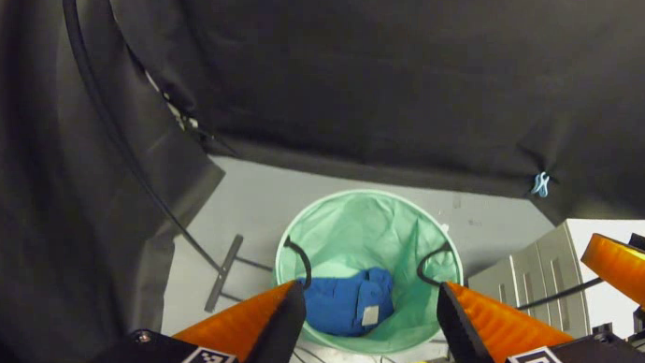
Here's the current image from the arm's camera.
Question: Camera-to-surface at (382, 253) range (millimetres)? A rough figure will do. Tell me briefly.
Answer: It's about 832 millimeters away.

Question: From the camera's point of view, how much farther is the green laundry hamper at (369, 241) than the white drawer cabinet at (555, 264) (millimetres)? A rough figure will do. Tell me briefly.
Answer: by 332 millimeters

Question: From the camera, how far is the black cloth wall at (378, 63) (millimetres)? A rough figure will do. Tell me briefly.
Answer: The black cloth wall at (378, 63) sits about 705 millimeters away.

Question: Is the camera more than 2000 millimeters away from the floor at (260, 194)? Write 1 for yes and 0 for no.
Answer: 0

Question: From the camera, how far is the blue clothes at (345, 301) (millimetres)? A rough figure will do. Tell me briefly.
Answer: Maybe 828 millimeters.

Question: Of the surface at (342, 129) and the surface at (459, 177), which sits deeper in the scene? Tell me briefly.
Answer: Farther: the surface at (459, 177)

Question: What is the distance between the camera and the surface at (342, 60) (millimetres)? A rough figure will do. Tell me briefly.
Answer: It's roughly 707 millimeters from the lens.

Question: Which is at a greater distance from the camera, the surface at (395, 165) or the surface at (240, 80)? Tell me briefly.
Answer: The surface at (395, 165) is farther.

